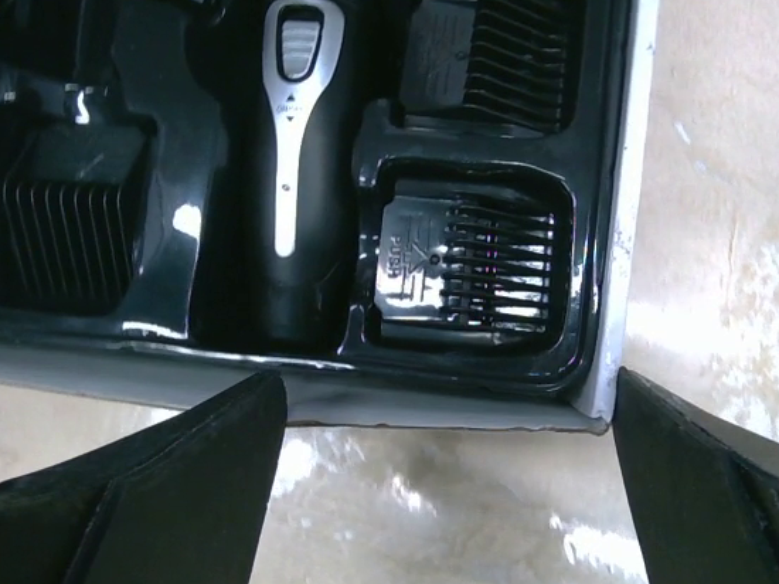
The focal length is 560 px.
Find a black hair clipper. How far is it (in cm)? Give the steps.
Location: (316, 60)
Edge pixels: (258, 150), (350, 158)
Apparent size = √((350 − 258)² + (158 − 150)²) = 92 px
Real size ≈ 2.7 cm
Depth = focal length × real size ÷ apparent size = 560 × 2.7 ÷ 92 = 16.4 cm
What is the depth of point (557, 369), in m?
0.15
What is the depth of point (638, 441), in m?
0.13
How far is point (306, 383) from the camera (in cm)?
15.5
